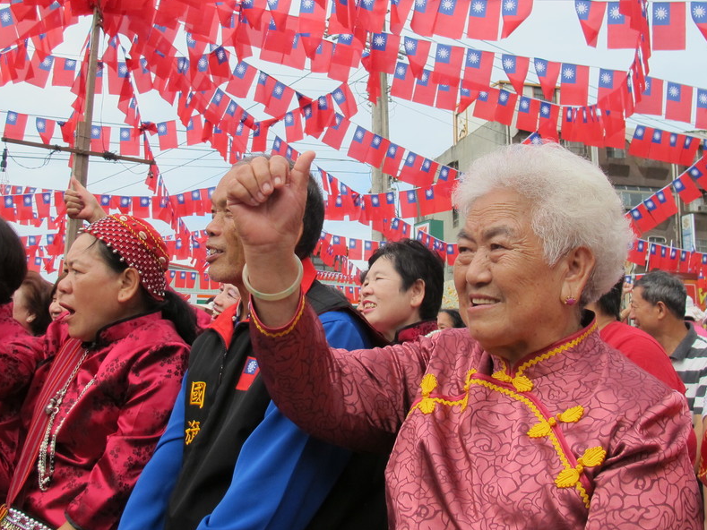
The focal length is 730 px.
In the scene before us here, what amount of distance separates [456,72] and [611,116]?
1.53 m

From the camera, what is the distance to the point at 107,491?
2.33m

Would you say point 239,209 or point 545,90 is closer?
point 239,209

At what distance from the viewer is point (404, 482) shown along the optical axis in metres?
1.77

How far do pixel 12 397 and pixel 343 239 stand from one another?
1175 centimetres

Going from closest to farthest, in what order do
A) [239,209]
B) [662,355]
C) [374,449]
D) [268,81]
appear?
[239,209], [374,449], [662,355], [268,81]

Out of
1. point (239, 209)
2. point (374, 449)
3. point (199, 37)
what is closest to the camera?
point (239, 209)

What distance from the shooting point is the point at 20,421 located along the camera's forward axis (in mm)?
2934

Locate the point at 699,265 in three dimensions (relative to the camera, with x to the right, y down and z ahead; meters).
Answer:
(8.03, 0.00, 17.18)

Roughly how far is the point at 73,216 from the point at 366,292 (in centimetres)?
151

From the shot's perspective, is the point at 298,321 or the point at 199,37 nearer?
the point at 298,321

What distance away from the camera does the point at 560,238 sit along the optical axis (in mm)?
1822

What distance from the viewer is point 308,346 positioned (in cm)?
179

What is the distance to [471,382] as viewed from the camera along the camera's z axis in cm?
189

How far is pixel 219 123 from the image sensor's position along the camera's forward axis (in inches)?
315

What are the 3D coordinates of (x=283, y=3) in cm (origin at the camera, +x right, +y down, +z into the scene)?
(-62, -233, 639)

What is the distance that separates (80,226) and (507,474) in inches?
266

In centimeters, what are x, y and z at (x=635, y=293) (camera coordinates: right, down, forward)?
(191, 19, 501)

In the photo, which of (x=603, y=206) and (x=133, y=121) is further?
(x=133, y=121)

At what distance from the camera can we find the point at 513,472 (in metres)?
1.65

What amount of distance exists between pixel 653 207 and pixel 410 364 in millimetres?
9983

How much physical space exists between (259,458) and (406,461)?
1.36 ft

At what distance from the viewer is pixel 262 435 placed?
2008mm
